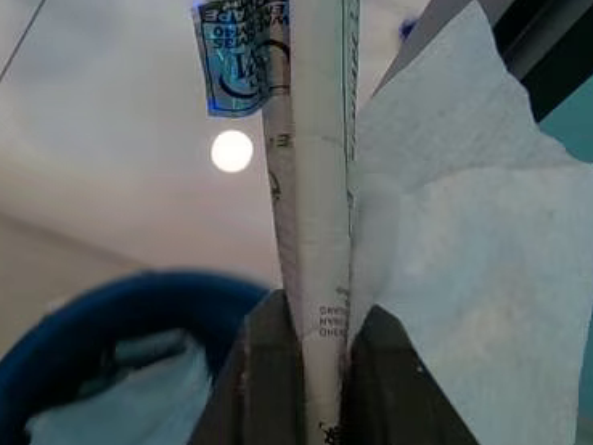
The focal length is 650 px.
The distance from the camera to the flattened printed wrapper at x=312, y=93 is 9.4 centimetres.
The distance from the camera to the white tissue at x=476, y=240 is 13.2 centimetres.
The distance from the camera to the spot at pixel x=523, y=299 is 13.4 centimetres.
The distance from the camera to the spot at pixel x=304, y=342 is 8.5 centimetres.
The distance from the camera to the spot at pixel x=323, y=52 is 9.6 centimetres.
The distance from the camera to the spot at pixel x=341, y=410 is 8.5 centimetres.
